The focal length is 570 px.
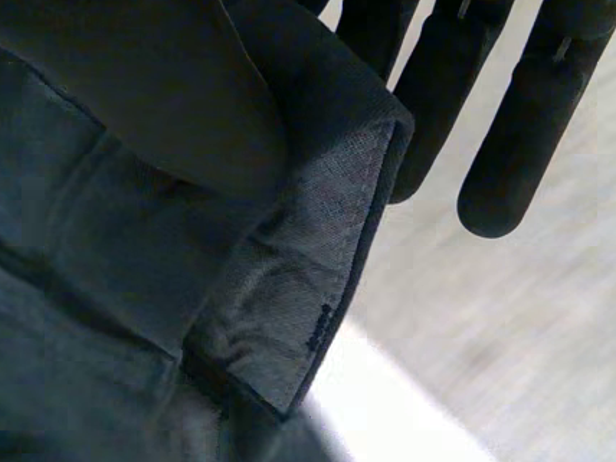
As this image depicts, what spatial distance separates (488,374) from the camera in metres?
0.513

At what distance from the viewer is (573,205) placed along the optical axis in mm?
485

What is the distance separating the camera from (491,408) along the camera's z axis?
0.511 m

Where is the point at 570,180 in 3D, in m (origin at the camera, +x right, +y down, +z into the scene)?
(0.229, -0.044, 0.488)

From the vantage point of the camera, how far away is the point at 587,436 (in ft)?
1.551

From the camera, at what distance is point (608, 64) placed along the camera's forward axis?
47.7 centimetres

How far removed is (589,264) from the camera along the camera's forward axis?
47.8cm

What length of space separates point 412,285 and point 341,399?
0.143 meters

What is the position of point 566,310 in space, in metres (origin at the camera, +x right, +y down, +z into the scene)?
(0.223, 0.068, 0.485)

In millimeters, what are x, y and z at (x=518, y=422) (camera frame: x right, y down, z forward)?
(186, 169, 499)

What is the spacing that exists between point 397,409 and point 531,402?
11.7 cm

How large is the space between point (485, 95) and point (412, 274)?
183mm

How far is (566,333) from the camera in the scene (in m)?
0.484

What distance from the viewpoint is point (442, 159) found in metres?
0.542

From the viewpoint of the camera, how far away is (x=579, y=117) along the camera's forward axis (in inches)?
19.16
